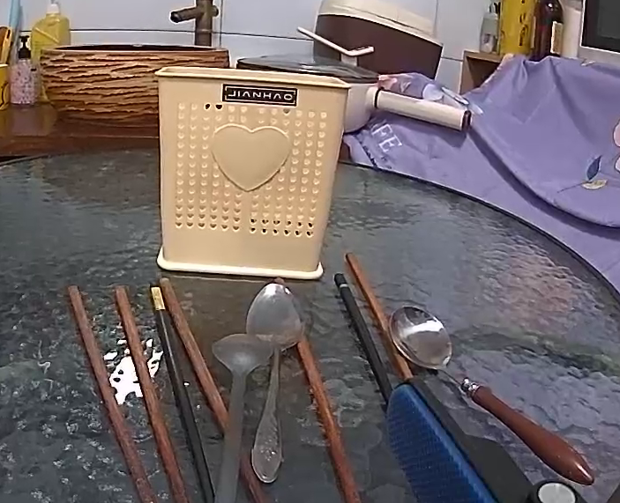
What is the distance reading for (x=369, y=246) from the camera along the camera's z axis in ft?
1.743

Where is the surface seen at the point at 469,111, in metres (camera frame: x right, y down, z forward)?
(0.297, -0.243, 0.927)

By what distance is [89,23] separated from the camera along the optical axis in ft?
3.847

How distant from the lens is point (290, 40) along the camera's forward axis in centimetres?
132.1

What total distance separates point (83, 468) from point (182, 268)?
0.724 feet

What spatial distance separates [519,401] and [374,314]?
0.423 ft

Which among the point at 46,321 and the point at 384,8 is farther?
the point at 384,8

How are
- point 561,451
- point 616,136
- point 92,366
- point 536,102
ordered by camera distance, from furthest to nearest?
point 536,102 > point 616,136 > point 92,366 > point 561,451

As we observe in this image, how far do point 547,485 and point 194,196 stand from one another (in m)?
0.356

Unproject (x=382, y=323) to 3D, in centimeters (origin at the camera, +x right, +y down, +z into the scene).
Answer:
(5.2, 5.1, 38.1)

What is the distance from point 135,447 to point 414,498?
13.6cm

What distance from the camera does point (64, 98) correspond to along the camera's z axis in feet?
2.926

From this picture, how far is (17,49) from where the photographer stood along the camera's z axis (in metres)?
1.061

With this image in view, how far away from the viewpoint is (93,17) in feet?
3.836

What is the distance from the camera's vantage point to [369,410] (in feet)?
0.972

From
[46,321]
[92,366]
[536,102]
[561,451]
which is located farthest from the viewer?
[536,102]

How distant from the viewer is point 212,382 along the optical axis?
0.290m

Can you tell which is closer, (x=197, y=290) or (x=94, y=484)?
(x=94, y=484)

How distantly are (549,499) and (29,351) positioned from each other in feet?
0.984

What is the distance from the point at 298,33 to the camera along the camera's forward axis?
1.320 metres

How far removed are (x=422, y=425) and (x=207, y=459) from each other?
168 millimetres

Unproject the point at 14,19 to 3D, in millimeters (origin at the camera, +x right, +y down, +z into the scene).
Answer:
(-684, -567, 1072)

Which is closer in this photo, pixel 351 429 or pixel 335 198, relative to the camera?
pixel 351 429
